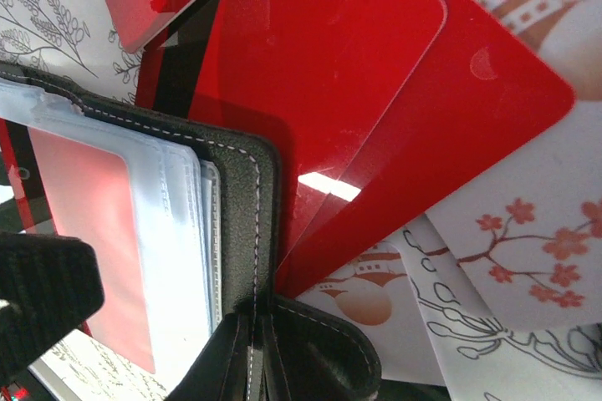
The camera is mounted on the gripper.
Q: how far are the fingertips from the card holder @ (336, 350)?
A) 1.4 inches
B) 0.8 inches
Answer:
B)
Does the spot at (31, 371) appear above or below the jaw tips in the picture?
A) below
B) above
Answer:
A)
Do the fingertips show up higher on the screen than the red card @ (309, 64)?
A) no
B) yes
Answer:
A)
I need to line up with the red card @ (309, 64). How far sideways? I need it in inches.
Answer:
0.3 inches to the right
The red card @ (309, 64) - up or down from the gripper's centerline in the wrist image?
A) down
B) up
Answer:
B)
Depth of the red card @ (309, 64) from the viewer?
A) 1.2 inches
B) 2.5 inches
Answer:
B)
